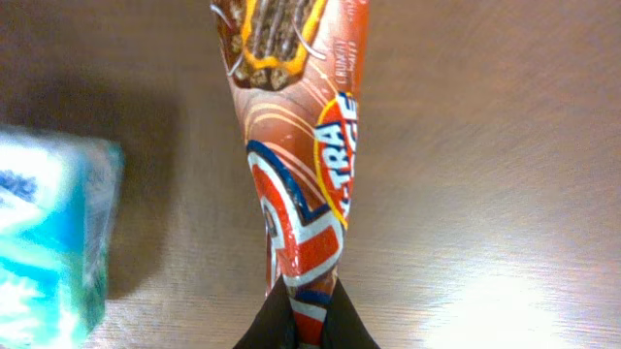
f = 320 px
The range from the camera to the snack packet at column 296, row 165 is 6.7 centimeters.
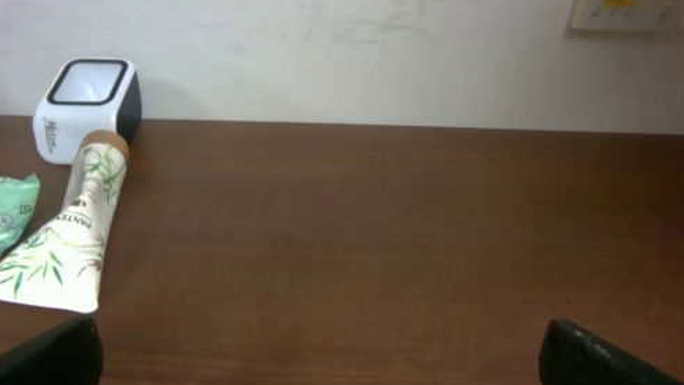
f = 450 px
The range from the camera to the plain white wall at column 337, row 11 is 55.2 centimeters.
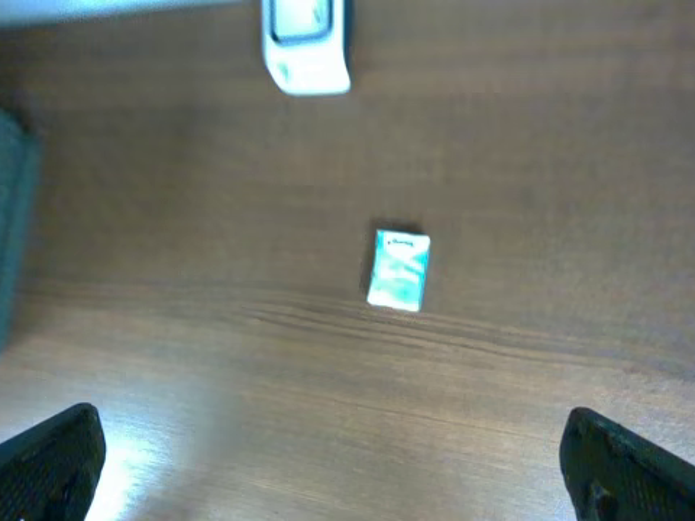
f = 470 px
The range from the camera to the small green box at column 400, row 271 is 47.0 centimeters.
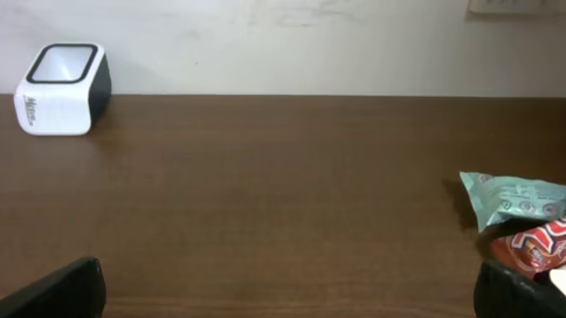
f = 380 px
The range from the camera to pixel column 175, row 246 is 33.7 centimeters.
